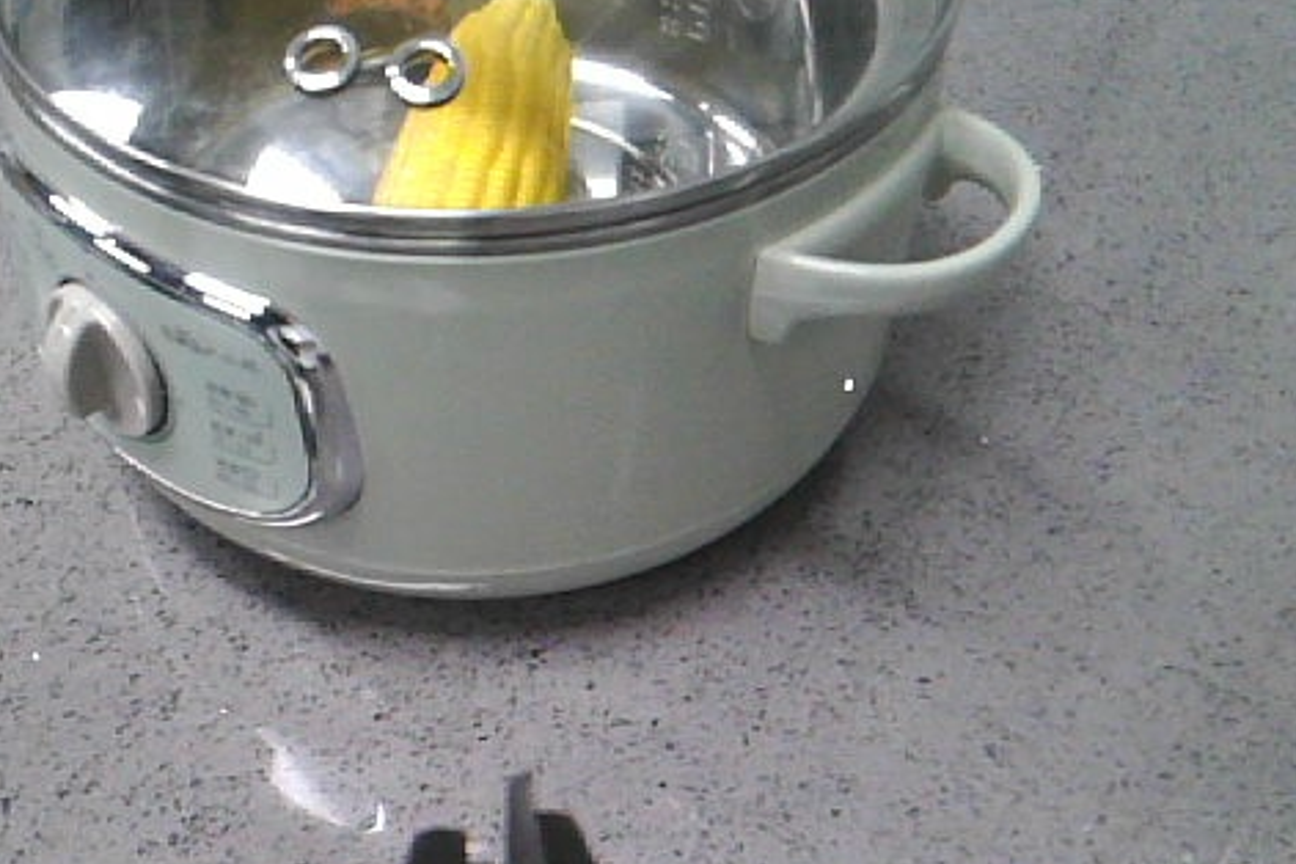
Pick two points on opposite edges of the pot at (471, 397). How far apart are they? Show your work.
Physical size ≈ 23.1 cm
Edge pixels: (17, 262), (1002, 262)
Size in pixels = 1002 - 17 = 985 px
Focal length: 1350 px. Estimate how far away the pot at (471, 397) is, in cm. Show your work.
Distance from the camera = focal length · physical size / size in pixels = 1350 · 23.1 / 985 = 31.7 cm
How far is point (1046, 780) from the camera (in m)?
0.344
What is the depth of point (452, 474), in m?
0.314
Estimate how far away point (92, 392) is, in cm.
32.3
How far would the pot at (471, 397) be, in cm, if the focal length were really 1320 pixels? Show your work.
Distance from the camera = focal length · physical size / size in pixels = 1320 · 23.1 / 985 = 31.0 cm
